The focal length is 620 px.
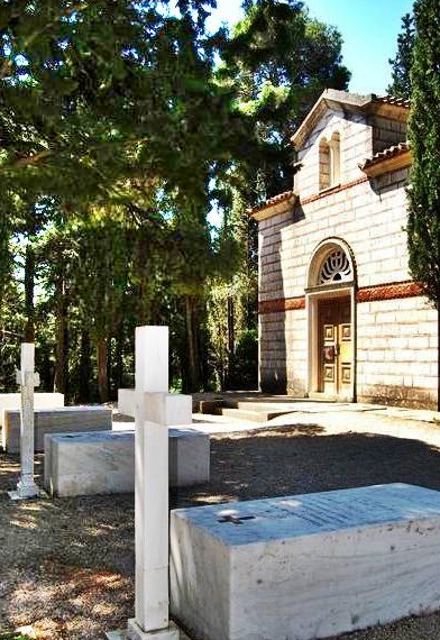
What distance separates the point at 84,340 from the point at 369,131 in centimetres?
1413

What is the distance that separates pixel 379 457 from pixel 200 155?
489cm

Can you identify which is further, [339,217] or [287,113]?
[339,217]

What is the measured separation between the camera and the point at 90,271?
62.7ft

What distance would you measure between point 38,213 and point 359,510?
1875 centimetres

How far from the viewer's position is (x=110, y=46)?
4875mm

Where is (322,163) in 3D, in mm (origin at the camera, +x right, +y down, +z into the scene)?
(2659, -4054, 15987)

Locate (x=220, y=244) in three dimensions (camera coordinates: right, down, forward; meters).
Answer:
(0.01, -0.97, 7.89)

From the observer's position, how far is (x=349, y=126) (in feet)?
48.9

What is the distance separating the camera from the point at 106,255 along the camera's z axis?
18880 mm

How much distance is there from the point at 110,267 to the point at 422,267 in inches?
438

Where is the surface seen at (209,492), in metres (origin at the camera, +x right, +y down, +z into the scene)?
(-0.11, 1.82, 6.56)

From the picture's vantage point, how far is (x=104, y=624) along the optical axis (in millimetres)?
3375

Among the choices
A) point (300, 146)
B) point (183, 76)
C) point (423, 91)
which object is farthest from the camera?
point (300, 146)

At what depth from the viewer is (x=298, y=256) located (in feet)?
55.1

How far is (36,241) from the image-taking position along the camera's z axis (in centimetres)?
2018

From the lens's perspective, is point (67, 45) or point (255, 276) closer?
point (67, 45)

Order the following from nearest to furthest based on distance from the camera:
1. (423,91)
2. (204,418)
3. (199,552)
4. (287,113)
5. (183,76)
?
(199,552)
(183,76)
(287,113)
(423,91)
(204,418)

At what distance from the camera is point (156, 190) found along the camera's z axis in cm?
847

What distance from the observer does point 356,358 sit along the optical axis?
1439 cm

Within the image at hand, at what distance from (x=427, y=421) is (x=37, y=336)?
18386 millimetres

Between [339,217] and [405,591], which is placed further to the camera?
[339,217]

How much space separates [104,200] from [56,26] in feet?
8.01
